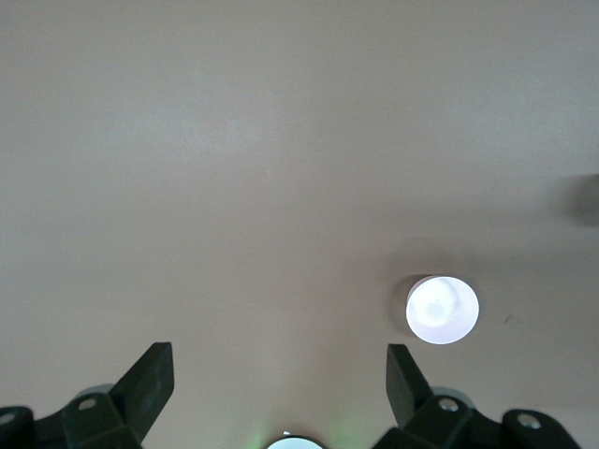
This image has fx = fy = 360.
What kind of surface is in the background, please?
A plain, pale greyish surface
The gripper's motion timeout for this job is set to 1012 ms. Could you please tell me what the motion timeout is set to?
1012 ms
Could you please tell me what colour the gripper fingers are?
The gripper fingers are black.
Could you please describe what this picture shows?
A wrist or gripper camera looks at a plain pale surface with a round white object on the right, two black gripper fingers at the bottom corners, and part of another pale rounded object at the bottom edge.
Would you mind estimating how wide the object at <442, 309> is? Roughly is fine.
about 124 millimetres
